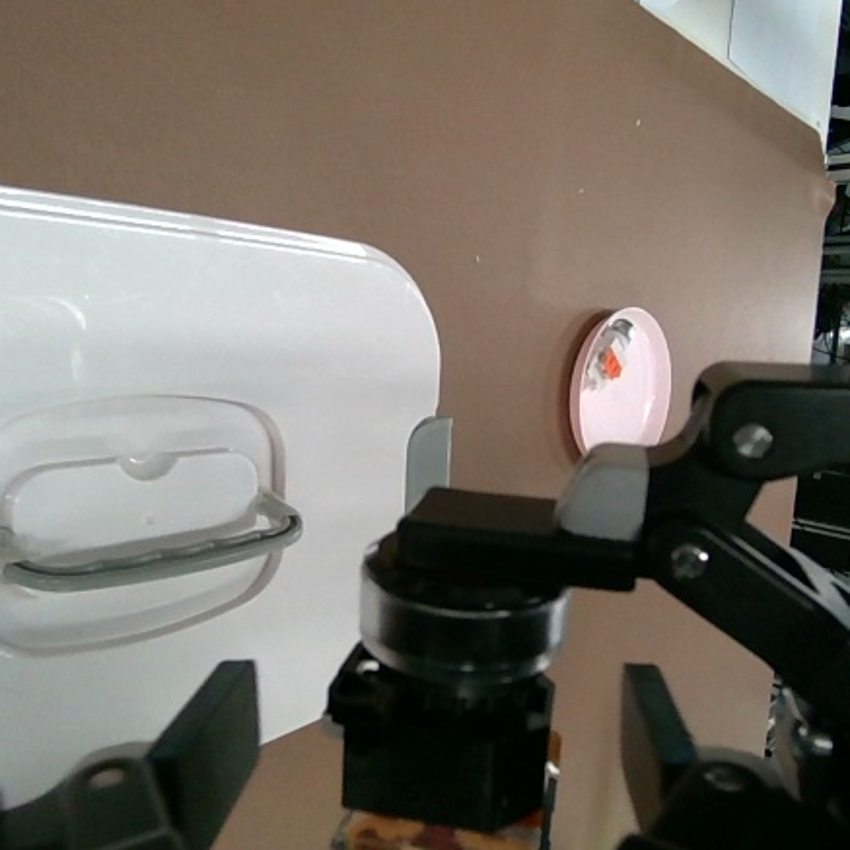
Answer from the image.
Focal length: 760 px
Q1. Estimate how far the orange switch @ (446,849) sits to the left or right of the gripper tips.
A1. right 0.2 cm

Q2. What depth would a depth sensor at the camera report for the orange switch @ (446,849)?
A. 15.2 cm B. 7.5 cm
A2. A. 15.2 cm

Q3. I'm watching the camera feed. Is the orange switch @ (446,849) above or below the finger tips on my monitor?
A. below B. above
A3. A. below

